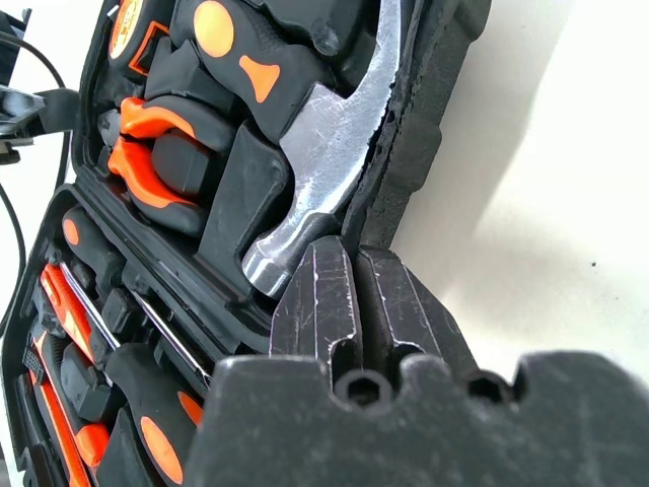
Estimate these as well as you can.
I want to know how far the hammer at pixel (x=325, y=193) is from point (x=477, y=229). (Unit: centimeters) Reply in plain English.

Approximately 4.5 centimeters.

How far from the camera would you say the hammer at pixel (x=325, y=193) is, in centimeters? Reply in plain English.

The hammer at pixel (x=325, y=193) sits about 11.6 centimeters away.

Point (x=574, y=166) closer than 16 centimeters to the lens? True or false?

True

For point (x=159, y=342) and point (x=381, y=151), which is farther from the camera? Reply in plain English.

Point (x=159, y=342), it's more distant.

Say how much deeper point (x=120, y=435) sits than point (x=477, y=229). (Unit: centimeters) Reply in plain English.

Around 4.8 centimeters deeper.

